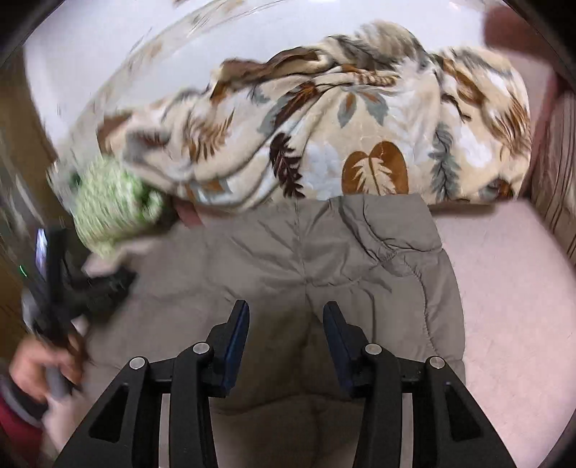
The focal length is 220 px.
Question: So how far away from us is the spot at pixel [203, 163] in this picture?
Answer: 37.8 centimetres

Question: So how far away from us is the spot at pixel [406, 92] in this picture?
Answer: 26.3 centimetres

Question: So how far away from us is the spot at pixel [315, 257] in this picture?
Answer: 20.5 centimetres

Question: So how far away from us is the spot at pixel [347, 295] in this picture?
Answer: 18.0 centimetres

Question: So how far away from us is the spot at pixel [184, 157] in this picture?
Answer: 36.7 centimetres

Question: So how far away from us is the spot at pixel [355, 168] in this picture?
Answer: 31.7 centimetres

